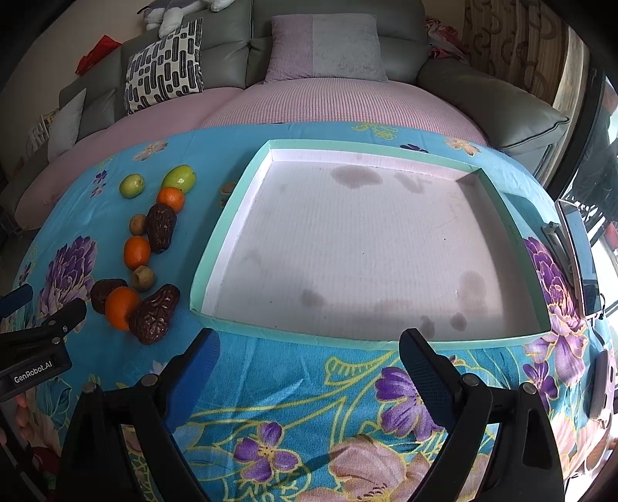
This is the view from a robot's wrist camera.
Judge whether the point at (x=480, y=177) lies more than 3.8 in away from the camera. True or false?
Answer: True
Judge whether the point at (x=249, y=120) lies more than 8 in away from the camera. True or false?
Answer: True
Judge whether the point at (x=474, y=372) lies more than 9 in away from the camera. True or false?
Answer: False
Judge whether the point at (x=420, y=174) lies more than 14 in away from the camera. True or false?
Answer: False
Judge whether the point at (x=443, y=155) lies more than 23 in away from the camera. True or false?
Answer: False
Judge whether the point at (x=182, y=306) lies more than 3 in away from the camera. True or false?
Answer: True
